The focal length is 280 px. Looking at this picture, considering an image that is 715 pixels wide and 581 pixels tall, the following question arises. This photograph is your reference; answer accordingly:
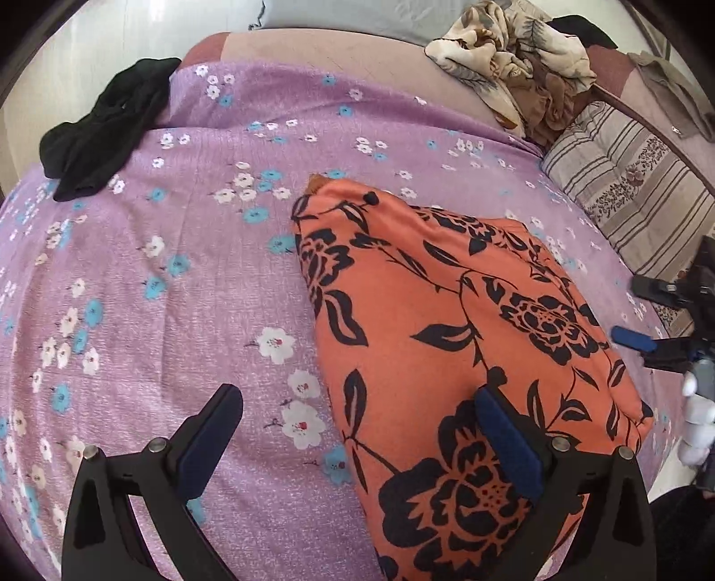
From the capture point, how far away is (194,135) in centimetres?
29.2

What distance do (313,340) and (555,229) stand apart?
39.5 centimetres

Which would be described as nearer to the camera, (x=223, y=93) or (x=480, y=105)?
(x=223, y=93)

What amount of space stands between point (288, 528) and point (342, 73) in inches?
21.96

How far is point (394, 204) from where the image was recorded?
0.19 m

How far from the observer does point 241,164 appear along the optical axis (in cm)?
27.5

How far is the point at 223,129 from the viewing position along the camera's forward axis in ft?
1.02

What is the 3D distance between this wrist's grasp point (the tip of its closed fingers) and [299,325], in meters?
0.06

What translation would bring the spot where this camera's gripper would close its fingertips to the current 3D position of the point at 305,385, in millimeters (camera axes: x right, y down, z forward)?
(-28, 9, 19)

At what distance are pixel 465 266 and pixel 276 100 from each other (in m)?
0.41

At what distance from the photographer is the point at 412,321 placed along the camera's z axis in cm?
11.9

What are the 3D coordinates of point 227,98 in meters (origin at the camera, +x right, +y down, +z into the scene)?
(-0.211, -0.345, 0.315)

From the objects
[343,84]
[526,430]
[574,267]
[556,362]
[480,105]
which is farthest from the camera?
[480,105]

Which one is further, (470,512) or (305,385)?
(305,385)

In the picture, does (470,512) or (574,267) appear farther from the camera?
(574,267)

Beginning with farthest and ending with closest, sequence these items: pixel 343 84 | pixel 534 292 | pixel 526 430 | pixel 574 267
pixel 343 84 → pixel 574 267 → pixel 534 292 → pixel 526 430

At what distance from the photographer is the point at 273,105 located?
351mm

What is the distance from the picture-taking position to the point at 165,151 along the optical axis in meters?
0.27

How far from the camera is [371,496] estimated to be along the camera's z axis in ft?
0.28

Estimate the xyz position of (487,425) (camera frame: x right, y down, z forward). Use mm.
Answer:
(50, 45, 90)

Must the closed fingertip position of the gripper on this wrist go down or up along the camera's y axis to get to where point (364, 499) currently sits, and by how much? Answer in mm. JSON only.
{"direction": "down", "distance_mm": 40}

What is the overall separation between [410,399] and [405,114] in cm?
49.1

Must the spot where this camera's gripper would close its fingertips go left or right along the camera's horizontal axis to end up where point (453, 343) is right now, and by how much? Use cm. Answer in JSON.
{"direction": "right", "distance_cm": 4.4}

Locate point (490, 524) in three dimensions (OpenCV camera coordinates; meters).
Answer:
(0.051, 0.082, 0.069)

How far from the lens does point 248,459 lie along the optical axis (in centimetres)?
11.7

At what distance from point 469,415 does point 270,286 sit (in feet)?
0.49

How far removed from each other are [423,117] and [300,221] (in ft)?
1.31
